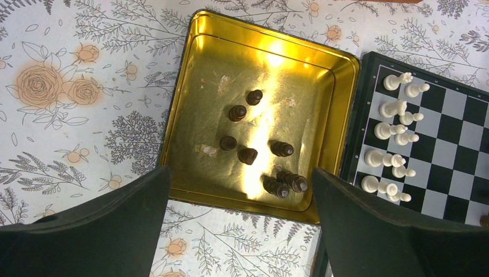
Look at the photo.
1. Can you tell me the distance from the gripper's fingers to the gold tin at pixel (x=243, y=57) in cm? Just the number.
16.4
2. Estimate the distance between the camera and the small dark brown pawn at pixel (x=236, y=112). Measure in cm. Just the number.
24.6
3. Is the checkered board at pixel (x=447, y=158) positioned less than 70 cm from the arm's fingertips? Write 1 for yes and 0 for no.
1
4. For this frame, decide whether the end effector is aligned with the small dark brown pawn at pixel (x=236, y=112) to within 2 cm. Write 1 for yes and 0 for no.
0
